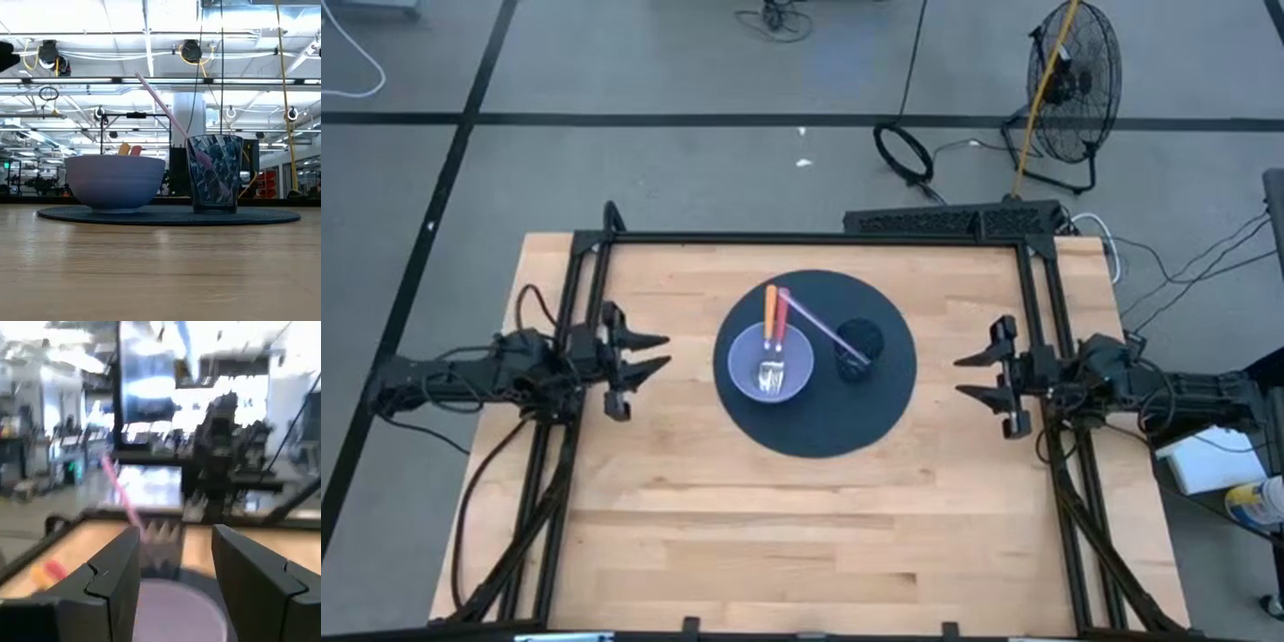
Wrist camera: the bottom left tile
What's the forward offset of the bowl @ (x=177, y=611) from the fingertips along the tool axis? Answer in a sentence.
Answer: Moving straight along its axis, the tool tip reaches the level of the bowl @ (x=177, y=611) after 16 centimetres.
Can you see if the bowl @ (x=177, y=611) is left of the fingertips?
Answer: no
